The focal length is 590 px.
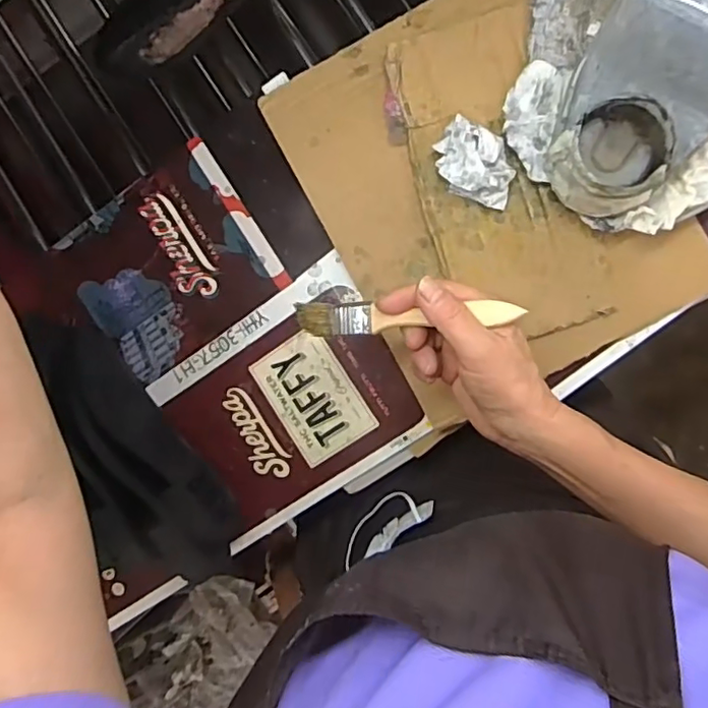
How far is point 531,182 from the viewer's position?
18.71 inches

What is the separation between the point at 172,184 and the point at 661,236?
418 mm

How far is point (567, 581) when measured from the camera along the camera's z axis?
27.6 centimetres

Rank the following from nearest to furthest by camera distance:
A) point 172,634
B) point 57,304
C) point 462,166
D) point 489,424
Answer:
point 489,424, point 462,166, point 57,304, point 172,634

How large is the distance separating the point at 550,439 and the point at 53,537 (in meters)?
0.278

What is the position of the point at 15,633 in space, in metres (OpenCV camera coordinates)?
(-0.143, 0.118, 0.251)

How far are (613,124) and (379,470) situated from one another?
331 mm

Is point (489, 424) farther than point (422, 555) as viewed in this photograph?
Yes

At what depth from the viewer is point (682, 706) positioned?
21.3cm

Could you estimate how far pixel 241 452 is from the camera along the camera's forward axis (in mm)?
534

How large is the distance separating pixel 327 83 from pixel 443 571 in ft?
1.317

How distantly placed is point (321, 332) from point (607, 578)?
0.738 feet

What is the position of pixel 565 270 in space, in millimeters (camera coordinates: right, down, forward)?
(169, -67, 474)

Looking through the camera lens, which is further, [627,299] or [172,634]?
[172,634]

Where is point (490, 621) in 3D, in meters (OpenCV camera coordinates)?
(0.061, 0.119, 0.266)

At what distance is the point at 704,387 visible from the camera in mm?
1228

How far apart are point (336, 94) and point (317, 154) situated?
5.2 cm

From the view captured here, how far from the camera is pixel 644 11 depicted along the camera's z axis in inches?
13.97

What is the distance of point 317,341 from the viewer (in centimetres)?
51.7

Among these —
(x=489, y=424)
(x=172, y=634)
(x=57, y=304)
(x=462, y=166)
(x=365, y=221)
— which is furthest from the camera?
(x=172, y=634)

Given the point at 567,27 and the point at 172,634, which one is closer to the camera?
the point at 567,27

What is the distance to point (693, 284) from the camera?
0.473m

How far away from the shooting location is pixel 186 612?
1170 millimetres
